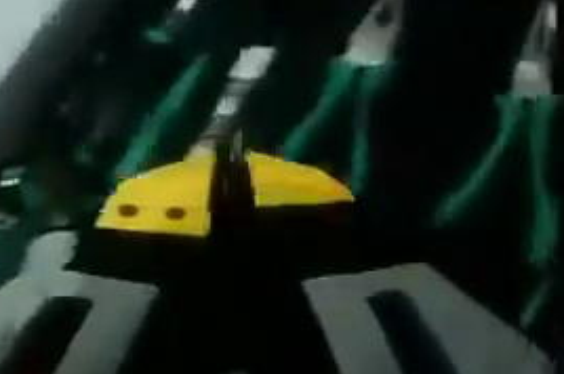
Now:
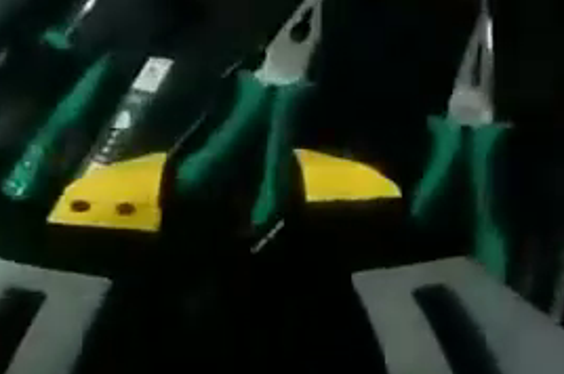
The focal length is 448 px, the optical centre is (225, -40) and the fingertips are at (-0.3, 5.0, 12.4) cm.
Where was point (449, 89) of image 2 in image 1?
[512, 67]
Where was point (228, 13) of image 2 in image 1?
[318, 2]
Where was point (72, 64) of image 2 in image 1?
[174, 56]
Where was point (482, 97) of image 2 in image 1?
[543, 73]
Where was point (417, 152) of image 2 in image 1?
[485, 125]
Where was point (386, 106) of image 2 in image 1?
[459, 83]
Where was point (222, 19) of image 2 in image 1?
[312, 8]
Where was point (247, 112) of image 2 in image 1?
[336, 94]
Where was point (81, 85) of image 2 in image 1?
[184, 75]
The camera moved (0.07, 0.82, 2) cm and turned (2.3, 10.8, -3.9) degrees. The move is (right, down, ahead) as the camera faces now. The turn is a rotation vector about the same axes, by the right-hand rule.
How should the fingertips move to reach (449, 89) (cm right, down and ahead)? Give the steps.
Same point in image 1: (512, 67)
Lens distortion: too large to triangulate
Depth ≈ 14.3 cm
Right of the camera ≈ 8.1 cm
Down from the camera ≈ 4.7 cm
Offset = (right, down, depth) - fingertips = (8.1, 4.7, 14.3) - (-0.3, 5.0, 12.4) = (8.4, -0.3, 1.9) cm
Is that point where the fingertips would close? no
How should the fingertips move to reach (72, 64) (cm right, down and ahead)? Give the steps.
Same point in image 1: (174, 56)
Lens distortion: too large to triangulate
Depth ≈ 25.3 cm
Right of the camera ≈ -9.2 cm
Down from the camera ≈ 6.2 cm
Offset = (right, down, depth) - fingertips = (-9.2, 6.2, 25.3) - (-0.3, 5.0, 12.4) = (-8.9, 1.2, 12.9) cm
Is that point where the fingertips would close? no
